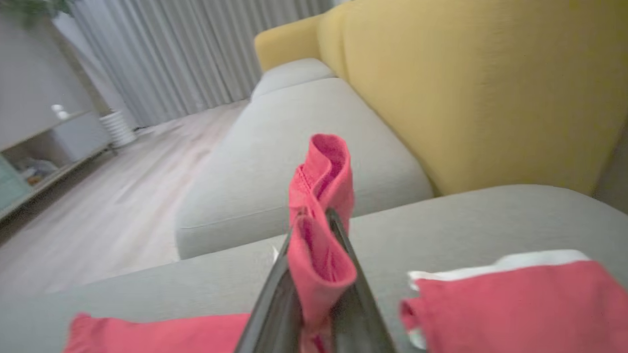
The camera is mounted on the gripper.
I want to know how far the spot at (69, 48) is from the camera. I need it in m. The estimated depth of the spot at (69, 48) from the camera is 2.43m.
How much farther away does the spot at (507, 225) sit than the spot at (446, 300) (m)? The offset in depth of the spot at (507, 225) relative to the spot at (446, 300) is 0.11m.
Is the spot at (184, 296) farther from the camera than the spot at (70, 144), or is it the other way around? Of the two, the spot at (184, 296) and the spot at (70, 144), the farther is the spot at (70, 144).
How much distance separates the camera from the spot at (202, 139) (m)? The distance between the camera and the spot at (202, 139) comes out to 2.22m.
Based on this photo, what's the distance between the spot at (202, 139) and the spot at (184, 296) (m)? The distance separating the spot at (202, 139) and the spot at (184, 296) is roughly 2.16m.
